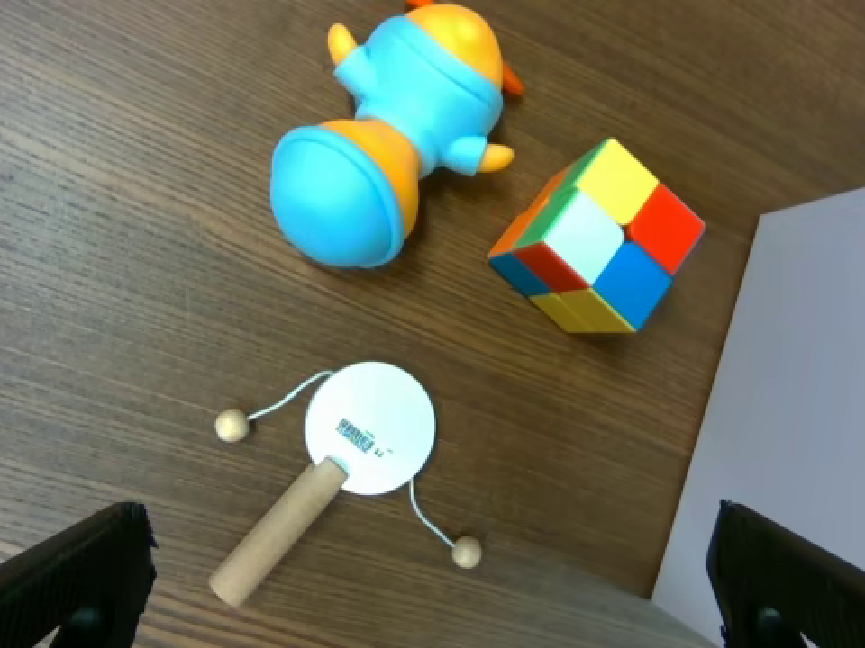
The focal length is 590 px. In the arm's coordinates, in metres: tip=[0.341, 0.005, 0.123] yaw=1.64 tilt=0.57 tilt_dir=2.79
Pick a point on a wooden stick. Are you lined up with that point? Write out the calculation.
Wooden stick: pixel (314, 488)
Going straight down, the gripper lands at: (343, 435)
Offset right in the image: about -0.010 m
Offset up in the image: about -0.018 m
Image right, in the arm's axes = (cos(yaw), sin(yaw)) = (cos(1.64), sin(1.64)) = (-0.069, 0.998)
Image up, in the arm's axes = (-sin(yaw), cos(yaw)) = (-0.998, -0.069)
Move = offset right * image right + offset up * image up = -0.010 * (-0.069, 0.998) + (-0.018) * (-0.998, -0.069) = (0.019, -0.009) m
Target = tip + move = (0.341, 0.005) + (0.019, -0.009) = (0.360, -0.004) m
Distance to move = sqrt(0.019^2 + (-0.009)^2) = 0.021 m
Lined up (within 0.02 m)? 0.021 >= 0.02, so no
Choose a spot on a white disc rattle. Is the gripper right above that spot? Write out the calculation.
White disc rattle: pixel (370, 420)
Going straight down, the gripper lands at: (343, 435)
Offset right in the image: about 0.009 m
Offset up in the image: about 0.005 m
Image right, in the arm's axes = (cos(yaw), sin(yaw)) = (cos(1.64), sin(1.64)) = (-0.069, 0.998)
Image up, in the arm's axes = (-sin(yaw), cos(yaw)) = (-0.998, -0.069)
Move = offset right * image right + offset up * image up = 0.009 * (-0.069, 0.998) + 0.005 * (-0.998, -0.069) = (-0.006, 0.009) m
Target = tip + move = (0.341, 0.005) + (-0.006, 0.009) = (0.335, 0.014) m
Distance to move = sqrt((-0.006)^2 + 0.009^2) = 0.011 m
Lined up (within 0.02 m)? 0.011 < 0.02, so yes
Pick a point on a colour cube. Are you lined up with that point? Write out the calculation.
Colour cube: pixel (590, 252)
Going straight down, the gripper lands at: (343, 435)
Offset right in the image: about 0.079 m
Offset up in the image: about 0.066 m
Image right, in the arm's axes = (cos(yaw), sin(yaw)) = (cos(1.64), sin(1.64)) = (-0.069, 0.998)
Image up, in the arm's axes = (-sin(yaw), cos(yaw)) = (-0.998, -0.069)
Move = offset right * image right + offset up * image up = 0.079 * (-0.069, 0.998) + 0.066 * (-0.998, -0.069) = (-0.071, 0.074) m
Target = tip + move = (0.341, 0.005) + (-0.071, 0.074) = (0.270, 0.079) m
Distance to move = sqrt((-0.071)^2 + 0.074^2) = 0.103 m
Lined up (within 0.02 m)? 0.103 >= 0.02, so no
